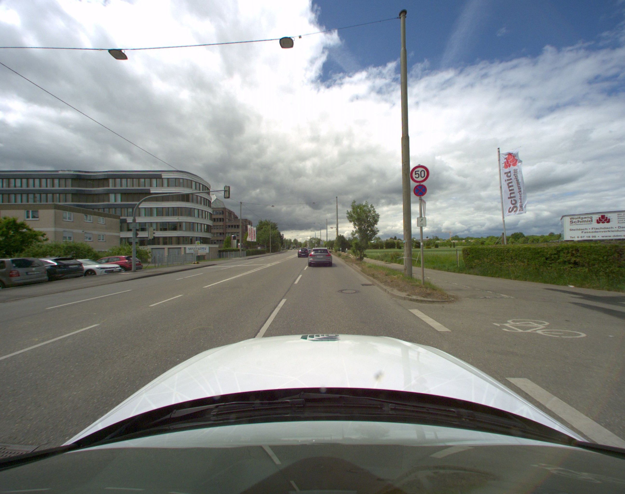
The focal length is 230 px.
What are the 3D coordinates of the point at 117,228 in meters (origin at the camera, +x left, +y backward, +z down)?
(36.32, -42.62, -3.13)

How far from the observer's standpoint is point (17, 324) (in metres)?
5.34

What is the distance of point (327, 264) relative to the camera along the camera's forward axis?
1762 cm

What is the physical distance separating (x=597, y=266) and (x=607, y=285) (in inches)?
32.4

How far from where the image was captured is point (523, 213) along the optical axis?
14.0 meters

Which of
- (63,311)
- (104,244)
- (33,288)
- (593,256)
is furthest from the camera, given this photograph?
(104,244)

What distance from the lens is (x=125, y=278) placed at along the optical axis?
14.2m

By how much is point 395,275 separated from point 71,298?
12.3m

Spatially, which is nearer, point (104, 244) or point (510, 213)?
point (510, 213)

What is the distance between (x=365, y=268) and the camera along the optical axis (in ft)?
44.4

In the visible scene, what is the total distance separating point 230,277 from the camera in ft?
40.8

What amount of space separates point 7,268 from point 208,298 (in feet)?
38.0

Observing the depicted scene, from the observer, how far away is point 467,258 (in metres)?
16.4

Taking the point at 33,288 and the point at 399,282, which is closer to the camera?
the point at 399,282

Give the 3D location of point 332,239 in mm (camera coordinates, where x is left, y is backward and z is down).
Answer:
(-4653, -69240, -1708)

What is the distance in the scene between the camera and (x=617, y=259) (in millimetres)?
8633

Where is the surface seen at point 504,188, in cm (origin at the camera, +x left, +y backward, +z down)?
(-1197, -1491, -363)

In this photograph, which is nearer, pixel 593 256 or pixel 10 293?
pixel 593 256

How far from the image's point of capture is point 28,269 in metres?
11.4

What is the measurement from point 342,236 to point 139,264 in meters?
27.6

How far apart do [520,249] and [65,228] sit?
5110 cm

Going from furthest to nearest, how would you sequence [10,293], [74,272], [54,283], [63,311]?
[74,272]
[54,283]
[10,293]
[63,311]

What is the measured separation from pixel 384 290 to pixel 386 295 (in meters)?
0.52
